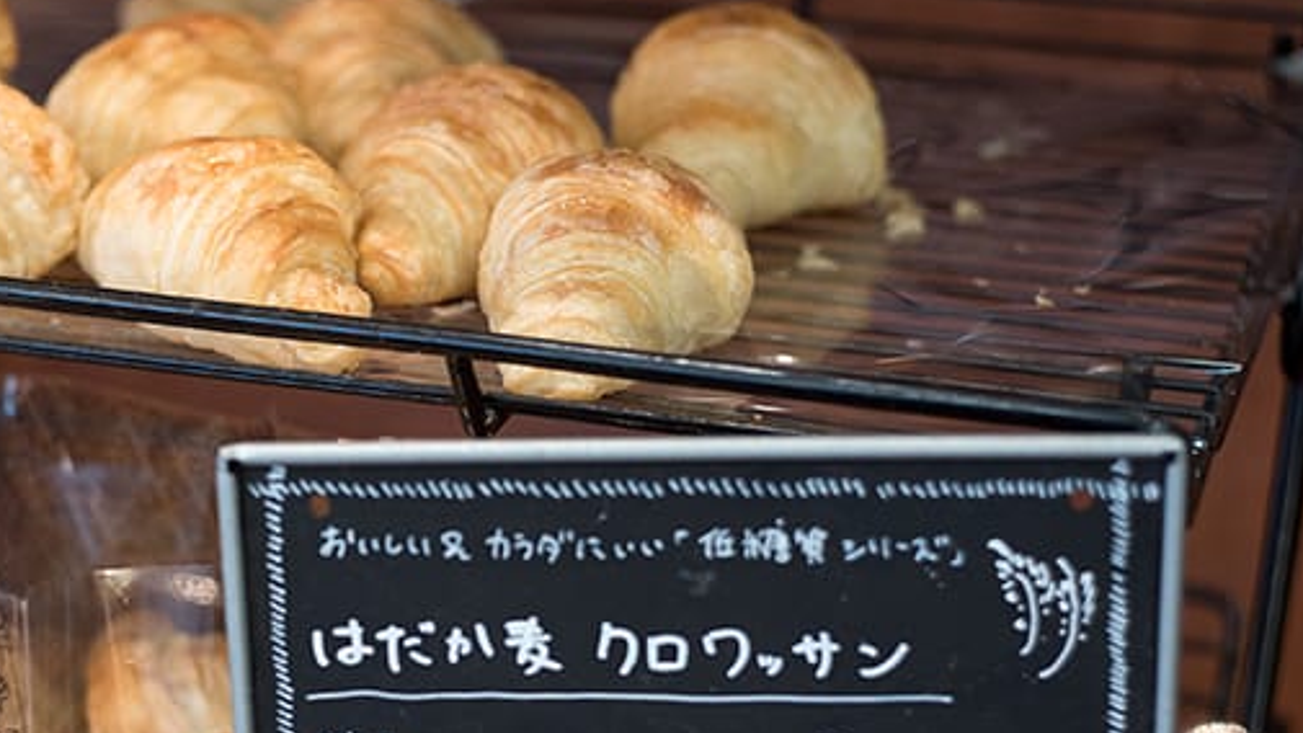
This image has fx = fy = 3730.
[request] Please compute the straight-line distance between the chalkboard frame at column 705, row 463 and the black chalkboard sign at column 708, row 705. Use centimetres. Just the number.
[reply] 5.4
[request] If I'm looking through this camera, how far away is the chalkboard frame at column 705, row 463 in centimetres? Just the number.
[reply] 73.8
